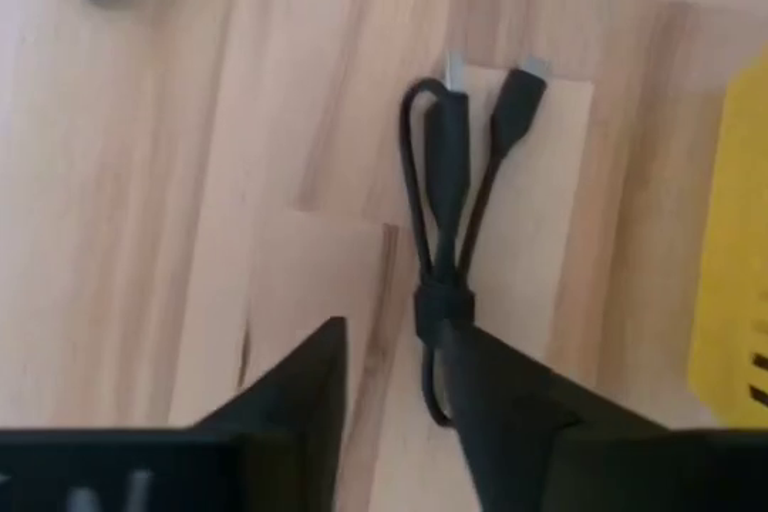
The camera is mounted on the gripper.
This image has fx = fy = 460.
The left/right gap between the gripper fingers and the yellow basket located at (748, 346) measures 8.0 cm to the right.
